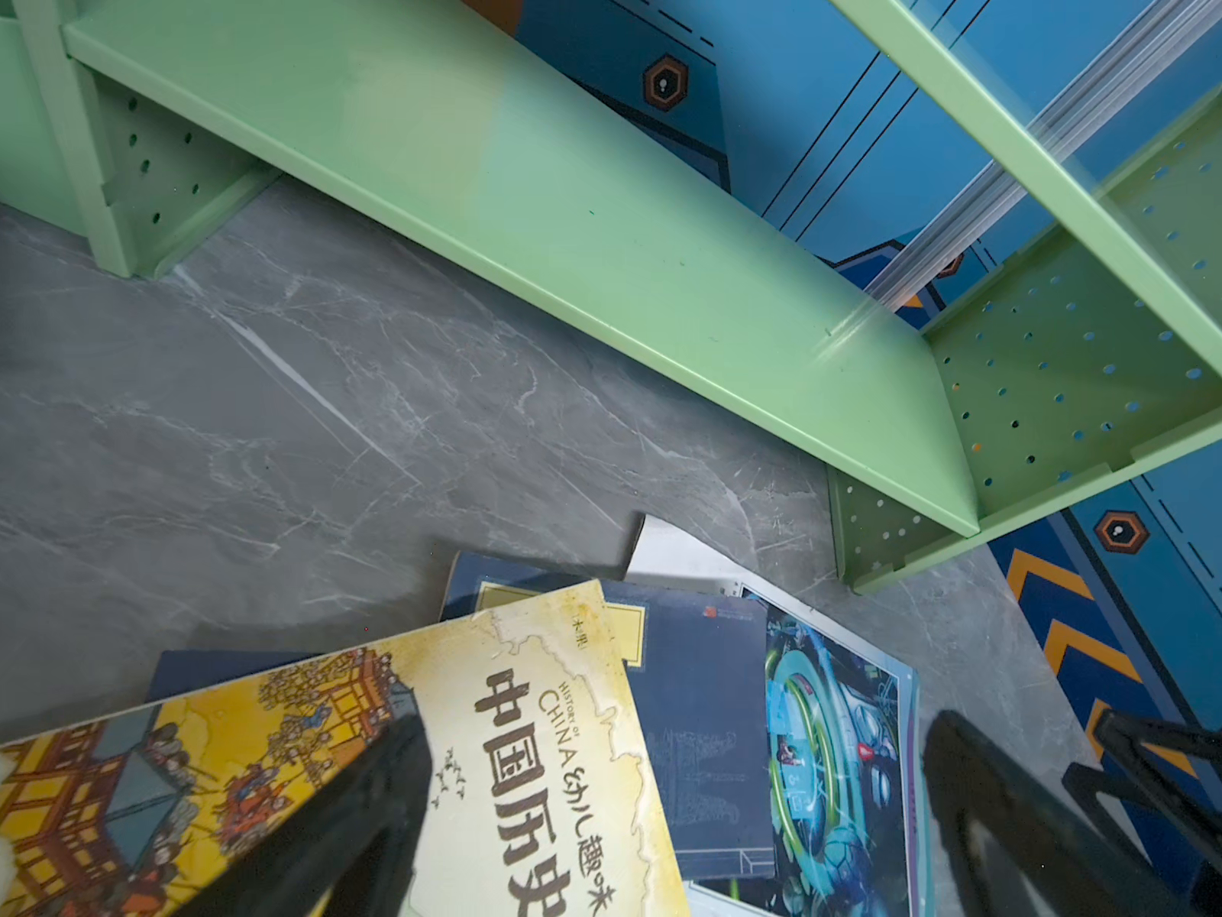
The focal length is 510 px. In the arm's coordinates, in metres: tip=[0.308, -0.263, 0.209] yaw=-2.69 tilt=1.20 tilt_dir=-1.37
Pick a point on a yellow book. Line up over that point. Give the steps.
Yellow book: at (116, 810)
Going straight down, the gripper lands at: (446, 820)
Gap right in the image ~ -0.102 m
Gap up in the image ~ 0.001 m
Image right, in the arm's axes = (cos(yaw), sin(yaw)) = (cos(-2.69), sin(-2.69)) = (-0.900, -0.436)
Image up, in the arm's axes = (-sin(yaw), cos(yaw)) = (0.436, -0.900)
Move = gap right * image right + gap up * image up = -0.102 * (-0.900, -0.436) + 0.001 * (0.436, -0.900) = (0.092, 0.044) m
Target = tip + move = (0.308, -0.263) + (0.092, 0.044) = (0.400, -0.219) m
Length of the move = sqrt(0.092**2 + 0.044**2) = 0.102 m
Lined up before the move (within 0.02 m)? 0.102 >= 0.02, so no
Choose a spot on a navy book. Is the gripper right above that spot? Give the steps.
Navy book: at (692, 641)
Going straight down, the gripper lands at: (446, 820)
Gap right in the image ~ 0.114 m
Gap up in the image ~ 0.084 m
Image right, in the arm's axes = (cos(yaw), sin(yaw)) = (cos(-2.69), sin(-2.69)) = (-0.900, -0.436)
Image up, in the arm's axes = (-sin(yaw), cos(yaw)) = (0.436, -0.900)
Move = gap right * image right + gap up * image up = 0.114 * (-0.900, -0.436) + 0.084 * (0.436, -0.900) = (-0.066, -0.125) m
Target = tip + move = (0.308, -0.263) + (-0.066, -0.125) = (0.242, -0.388) m
Length of the move = sqrt((-0.066)**2 + (-0.125)**2) = 0.141 m
Lined up (within 0.02 m)? 0.141 >= 0.02, so no
